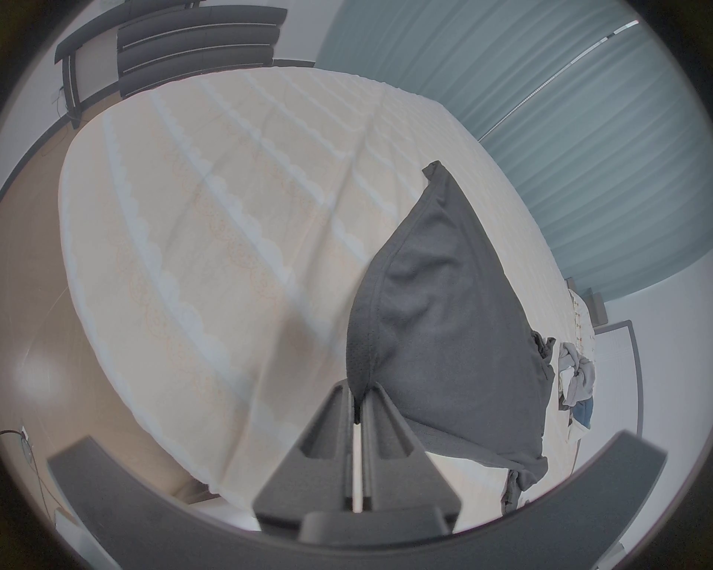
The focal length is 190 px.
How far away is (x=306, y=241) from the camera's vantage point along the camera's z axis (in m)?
0.16

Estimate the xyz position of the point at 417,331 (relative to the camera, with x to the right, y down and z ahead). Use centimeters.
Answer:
(5.9, 4.4, 17.6)

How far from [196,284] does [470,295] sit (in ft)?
0.96

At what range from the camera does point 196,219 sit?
0.397ft

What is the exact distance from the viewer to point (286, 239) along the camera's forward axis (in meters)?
0.15

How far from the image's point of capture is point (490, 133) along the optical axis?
0.91m

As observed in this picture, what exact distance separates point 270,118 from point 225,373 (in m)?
0.29

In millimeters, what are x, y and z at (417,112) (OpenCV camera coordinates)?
(192, -537, 458)

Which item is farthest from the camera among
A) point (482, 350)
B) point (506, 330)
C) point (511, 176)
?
point (511, 176)

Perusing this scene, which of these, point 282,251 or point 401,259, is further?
point 401,259

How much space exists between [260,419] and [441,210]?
0.31 metres

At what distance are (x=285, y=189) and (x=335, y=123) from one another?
18.0 cm

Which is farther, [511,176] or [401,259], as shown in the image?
[511,176]

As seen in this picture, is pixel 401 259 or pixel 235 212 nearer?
pixel 235 212

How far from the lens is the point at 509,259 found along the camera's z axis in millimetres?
367

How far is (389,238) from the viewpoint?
0.20m

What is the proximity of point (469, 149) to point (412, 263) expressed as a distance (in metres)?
0.71

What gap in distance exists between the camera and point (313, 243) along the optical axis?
16.0 cm

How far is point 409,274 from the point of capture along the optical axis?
0.626 ft

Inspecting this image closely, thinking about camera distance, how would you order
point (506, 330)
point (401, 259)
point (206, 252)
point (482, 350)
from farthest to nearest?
point (506, 330)
point (482, 350)
point (401, 259)
point (206, 252)

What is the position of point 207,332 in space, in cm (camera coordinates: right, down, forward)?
(-9.7, 3.1, 10.5)

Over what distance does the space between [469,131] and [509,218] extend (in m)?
1.03

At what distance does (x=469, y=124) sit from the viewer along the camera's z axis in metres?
0.95
